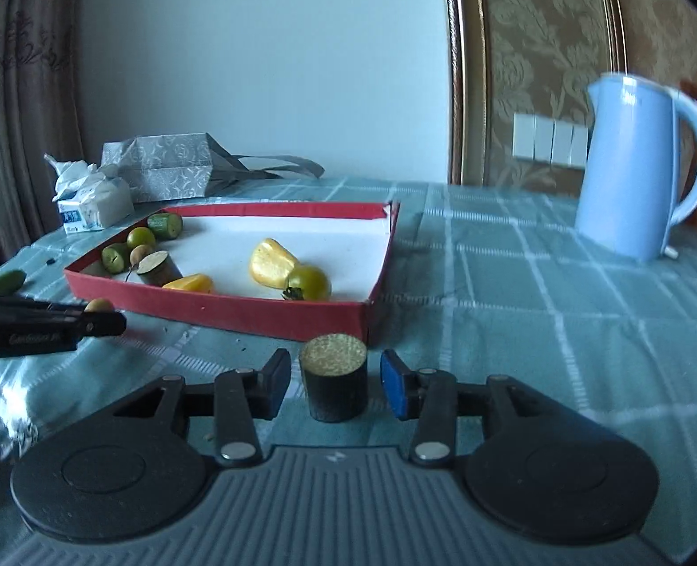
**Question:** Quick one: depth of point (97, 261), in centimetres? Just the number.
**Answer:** 29.4

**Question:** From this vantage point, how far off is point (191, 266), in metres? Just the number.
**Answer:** 0.315

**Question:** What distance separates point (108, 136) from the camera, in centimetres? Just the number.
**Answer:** 84.2

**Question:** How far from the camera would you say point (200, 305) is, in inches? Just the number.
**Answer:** 8.4

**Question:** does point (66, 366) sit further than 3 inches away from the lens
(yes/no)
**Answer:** yes

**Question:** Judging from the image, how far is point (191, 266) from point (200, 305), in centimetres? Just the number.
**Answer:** 12.2

